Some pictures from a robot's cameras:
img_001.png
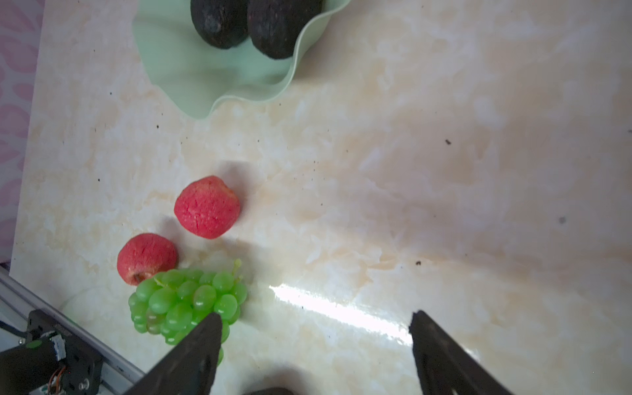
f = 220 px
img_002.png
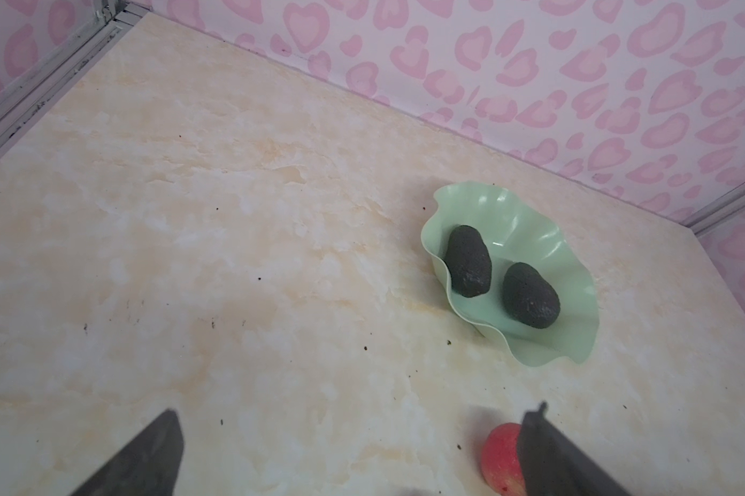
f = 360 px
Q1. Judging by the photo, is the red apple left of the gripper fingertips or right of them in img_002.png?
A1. right

